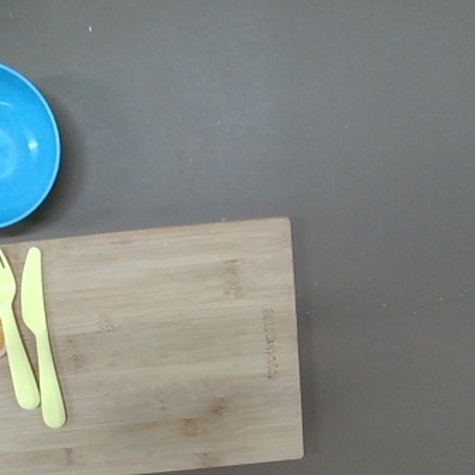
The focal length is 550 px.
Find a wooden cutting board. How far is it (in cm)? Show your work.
Pixel: (157, 347)
Edges: (111, 234), (133, 473)
Size in pixels = √((133 − 111)² + (473 − 234)²) = 240 px
Real size ≈ 23.6 cm
Depth = focal length × real size ÷ size in pixels = 550 × 23.6 ÷ 240 = 54.1 cm
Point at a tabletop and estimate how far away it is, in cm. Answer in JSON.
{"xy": [467, 143], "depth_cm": 50.1}
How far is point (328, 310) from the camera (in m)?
0.530
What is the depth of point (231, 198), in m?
0.508
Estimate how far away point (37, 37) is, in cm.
47.9
